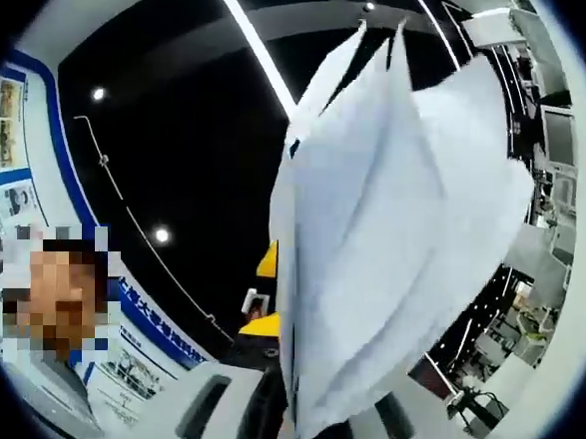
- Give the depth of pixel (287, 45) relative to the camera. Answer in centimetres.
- 161.5 centimetres
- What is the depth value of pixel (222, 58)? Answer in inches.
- 59.0 inches
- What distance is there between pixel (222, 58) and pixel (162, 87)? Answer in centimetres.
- 63.8 centimetres
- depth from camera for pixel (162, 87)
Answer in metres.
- 1.415 metres
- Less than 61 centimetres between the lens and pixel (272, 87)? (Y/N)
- N
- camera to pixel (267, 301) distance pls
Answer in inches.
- 8.7 inches
